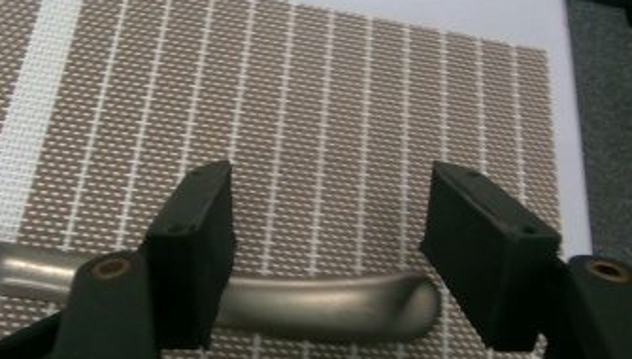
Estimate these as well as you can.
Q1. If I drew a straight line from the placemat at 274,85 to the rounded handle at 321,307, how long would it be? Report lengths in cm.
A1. It's about 6.5 cm.

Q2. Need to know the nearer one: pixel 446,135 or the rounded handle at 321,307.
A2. The rounded handle at 321,307 is nearer.

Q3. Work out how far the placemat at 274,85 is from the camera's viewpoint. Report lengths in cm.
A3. 12.3 cm, roughly.

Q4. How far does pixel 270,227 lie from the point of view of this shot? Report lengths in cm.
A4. I'd estimate 11.3 cm.

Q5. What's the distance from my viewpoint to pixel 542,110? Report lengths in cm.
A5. Around 14.1 cm.

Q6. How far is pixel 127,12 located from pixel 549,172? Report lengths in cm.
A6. Estimated: 14.2 cm.

